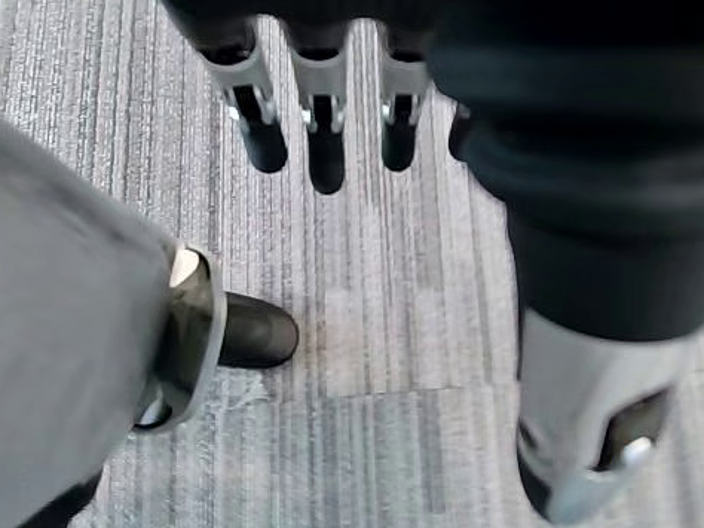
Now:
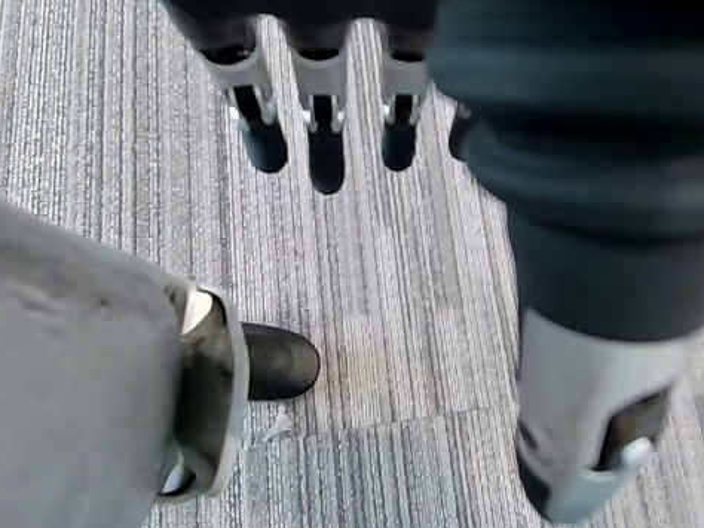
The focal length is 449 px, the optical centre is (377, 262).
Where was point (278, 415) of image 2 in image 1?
[255, 383]
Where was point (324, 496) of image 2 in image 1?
[296, 459]
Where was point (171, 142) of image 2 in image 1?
[165, 107]
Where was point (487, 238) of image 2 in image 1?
[473, 224]
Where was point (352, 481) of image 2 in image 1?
[324, 447]
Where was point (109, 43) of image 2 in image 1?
[108, 4]
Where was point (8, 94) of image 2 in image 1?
[6, 49]
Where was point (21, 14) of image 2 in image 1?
out of view
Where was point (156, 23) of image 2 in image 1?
out of view
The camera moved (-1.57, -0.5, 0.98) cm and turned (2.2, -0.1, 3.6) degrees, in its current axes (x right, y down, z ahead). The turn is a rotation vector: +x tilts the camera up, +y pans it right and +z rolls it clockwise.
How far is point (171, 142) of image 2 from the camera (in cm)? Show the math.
Match in image 1: (165, 107)
Lens distortion: small
Corrected for the turn = (165, 107) rotated by (-2.2, 0.1, -3.6) degrees = (160, 140)
Shift in x = 160 - 171 = -11 px
Pixels from centre = 160 - 377 = -217 px
Depth = (focal length * move right - pixels from centre * move ahead) / shift = (449 * (-1.57) - (-217) * 0.98) / (-11) = (-704.93 - (-212.66)) / (-11) = -492.27 / (-11) = 44.8 cm
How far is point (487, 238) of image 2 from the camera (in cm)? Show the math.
Match in image 1: (473, 224)
Lens distortion: small
Corrected for the turn = (473, 224) rotated by (-2.2, 0.1, -3.6) degrees = (472, 235)
Shift in x = 472 - 487 = -15 px
Pixels from centre = 472 - 377 = 95 px
Depth = (focal length * move right - pixels from centre * move ahead) / shift = (449 * (-1.57) - 95 * 0.98) / (-15) = (-704.93 - 93.1) / (-15) = -798.03 / (-15) = 53.2 cm
